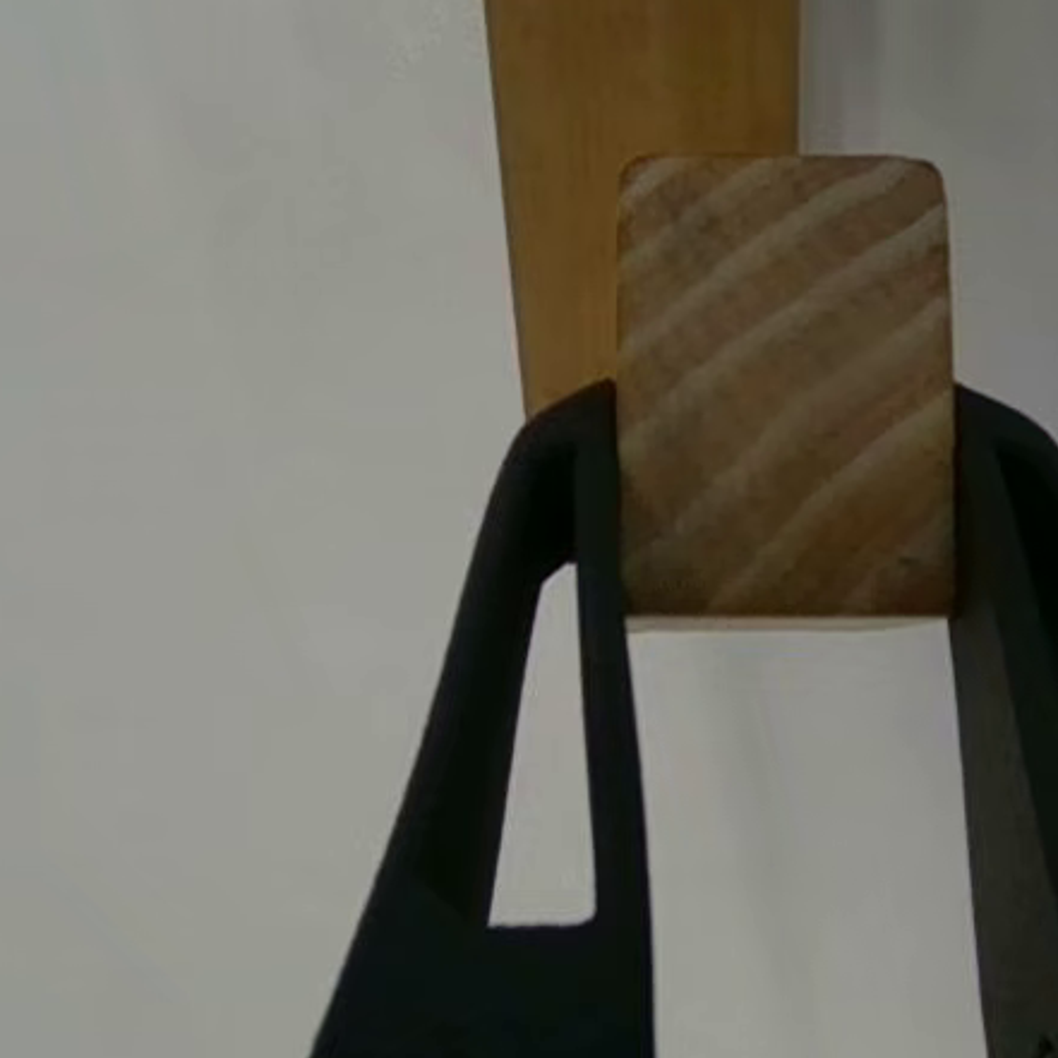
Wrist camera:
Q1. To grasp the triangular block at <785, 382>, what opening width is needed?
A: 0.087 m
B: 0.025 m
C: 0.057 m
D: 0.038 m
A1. B

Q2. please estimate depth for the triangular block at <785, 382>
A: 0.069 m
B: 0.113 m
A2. B

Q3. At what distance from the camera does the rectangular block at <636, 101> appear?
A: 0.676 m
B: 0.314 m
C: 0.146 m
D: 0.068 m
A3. C

